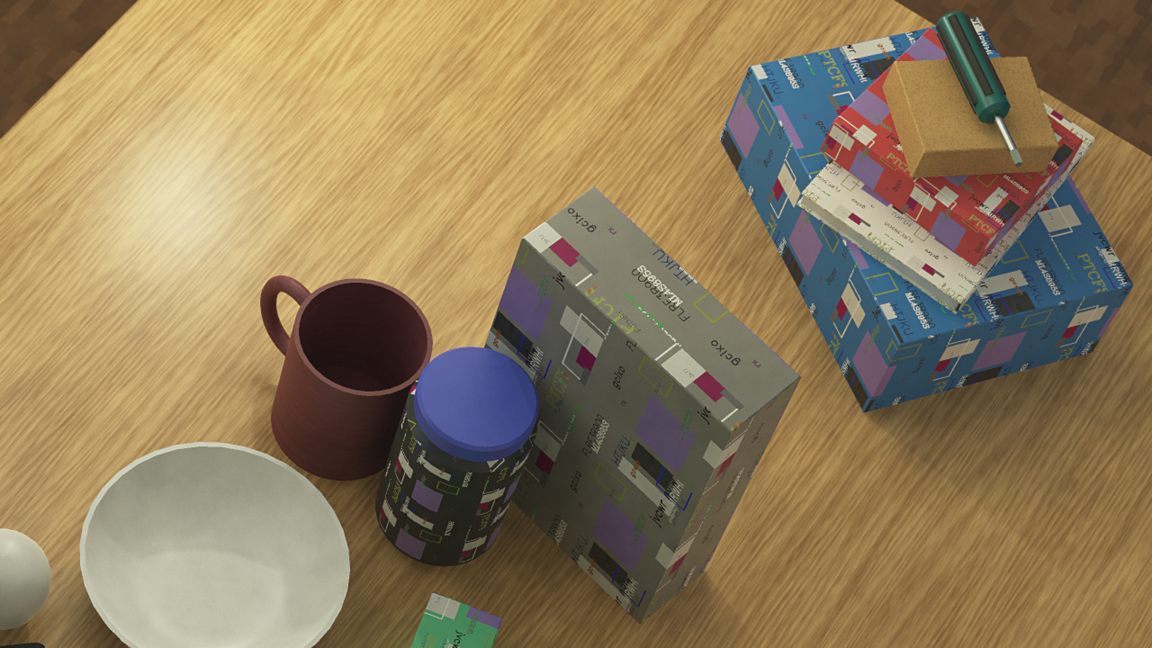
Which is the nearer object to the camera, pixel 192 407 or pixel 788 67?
pixel 192 407

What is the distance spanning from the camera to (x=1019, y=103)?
2038mm

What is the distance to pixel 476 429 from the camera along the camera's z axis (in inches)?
72.36

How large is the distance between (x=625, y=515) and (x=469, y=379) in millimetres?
124

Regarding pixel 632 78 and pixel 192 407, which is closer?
pixel 192 407

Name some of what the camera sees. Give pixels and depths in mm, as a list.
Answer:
- box [633, 401]: 1823 mm

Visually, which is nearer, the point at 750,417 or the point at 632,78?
the point at 750,417

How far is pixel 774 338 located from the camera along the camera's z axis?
2085 mm

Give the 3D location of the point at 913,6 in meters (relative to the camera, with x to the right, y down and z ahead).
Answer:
(0.343, -0.322, 3.336)

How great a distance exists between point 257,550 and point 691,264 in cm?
36.4

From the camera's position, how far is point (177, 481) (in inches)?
75.16

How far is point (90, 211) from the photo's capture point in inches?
79.77

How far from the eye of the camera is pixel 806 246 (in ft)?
6.85

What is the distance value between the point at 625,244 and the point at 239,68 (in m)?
0.40

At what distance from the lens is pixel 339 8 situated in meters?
2.16

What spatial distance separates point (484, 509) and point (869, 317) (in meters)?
0.30

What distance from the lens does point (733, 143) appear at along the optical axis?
2.15 meters

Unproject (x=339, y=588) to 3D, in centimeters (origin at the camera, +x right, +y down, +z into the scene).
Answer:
(-13.5, 15.1, 187.5)
